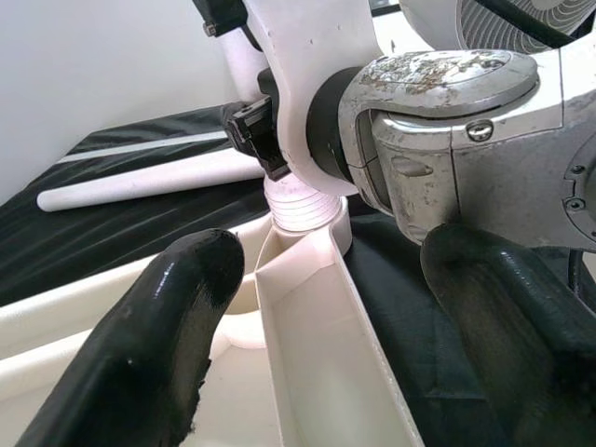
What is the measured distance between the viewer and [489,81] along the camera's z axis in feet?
0.277

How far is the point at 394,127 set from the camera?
0.304 ft

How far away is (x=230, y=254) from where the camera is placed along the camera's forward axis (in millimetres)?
92

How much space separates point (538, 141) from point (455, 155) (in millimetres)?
17

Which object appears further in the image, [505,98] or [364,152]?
[364,152]

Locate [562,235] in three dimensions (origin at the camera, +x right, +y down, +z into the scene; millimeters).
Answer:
(67, 2, 94)

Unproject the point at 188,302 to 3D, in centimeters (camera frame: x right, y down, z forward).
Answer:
(-2.0, 1.4, 6.8)

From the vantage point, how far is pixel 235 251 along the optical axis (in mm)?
95

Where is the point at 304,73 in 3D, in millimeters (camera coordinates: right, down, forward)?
(2, -54, 133)

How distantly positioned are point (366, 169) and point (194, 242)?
0.060m

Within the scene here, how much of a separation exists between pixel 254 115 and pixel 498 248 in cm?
11.1

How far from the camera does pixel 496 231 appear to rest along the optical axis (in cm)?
9.7

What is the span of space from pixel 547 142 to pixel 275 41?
8.8 cm

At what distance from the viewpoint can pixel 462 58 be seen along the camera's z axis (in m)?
0.095

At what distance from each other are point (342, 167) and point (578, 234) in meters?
0.070

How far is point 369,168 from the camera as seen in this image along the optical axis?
0.385 ft

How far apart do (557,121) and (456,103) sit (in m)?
0.020

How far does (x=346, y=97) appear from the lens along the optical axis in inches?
4.48

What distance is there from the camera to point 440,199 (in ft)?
0.314

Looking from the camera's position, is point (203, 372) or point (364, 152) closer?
point (203, 372)

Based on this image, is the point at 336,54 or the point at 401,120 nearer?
the point at 401,120
